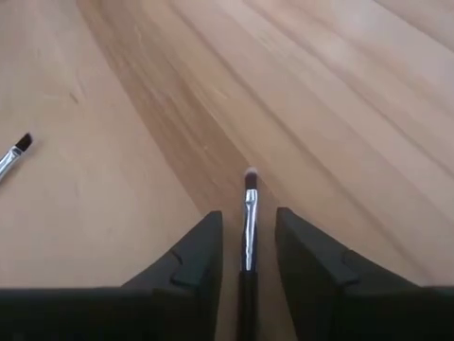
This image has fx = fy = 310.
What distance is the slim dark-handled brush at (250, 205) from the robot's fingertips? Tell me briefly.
Straight-line range from the fingertips to the slim dark-handled brush at (250, 205): 0.024 m.
